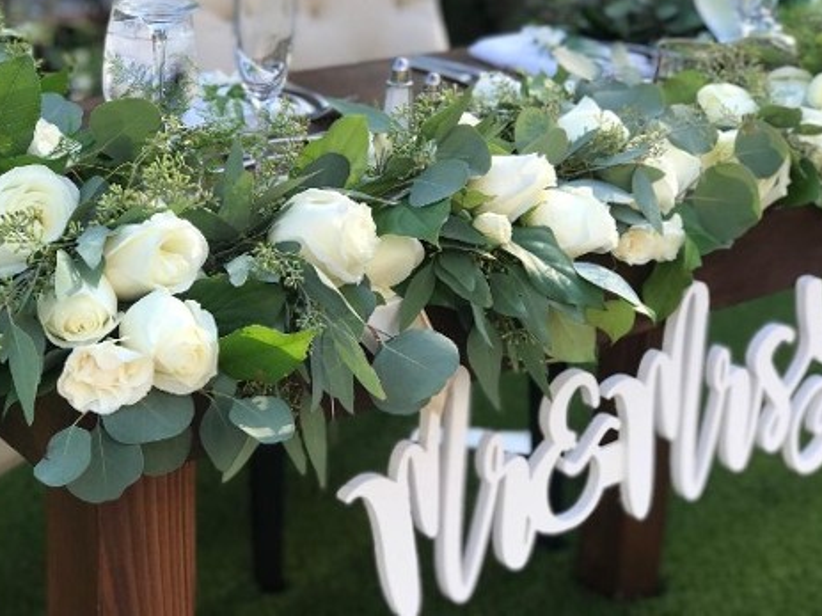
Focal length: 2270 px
The folded napkin at (542, 48) is at a depth of 323 cm.
Seen from the camera, the wooden table leg at (613, 528) lies further off than the salt shaker at (398, 87) by about 83 cm.
The drinking glass at (263, 31) lies at roughly 283 cm from the camera.
From the viewpoint of this photo, the spot at (741, 0) is 310 cm away.
The distance of the salt shaker at (398, 87) from the drinking glass at (263, 31) is about 25 cm.
Of the spot at (155, 173) and the spot at (673, 2), the one farther from the camera is the spot at (673, 2).
The spot at (411, 185) appears at a camera distance of 234 cm.
